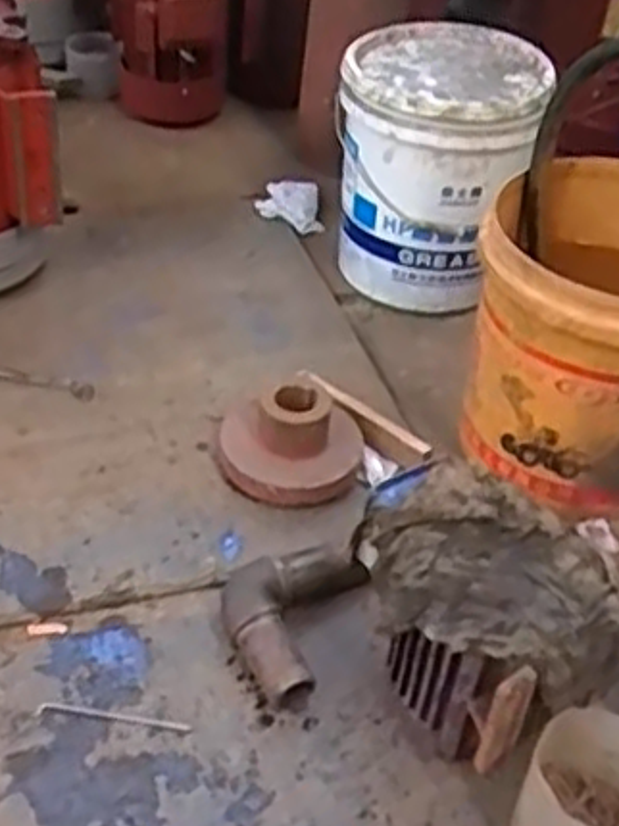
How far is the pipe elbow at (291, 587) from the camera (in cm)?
108.7
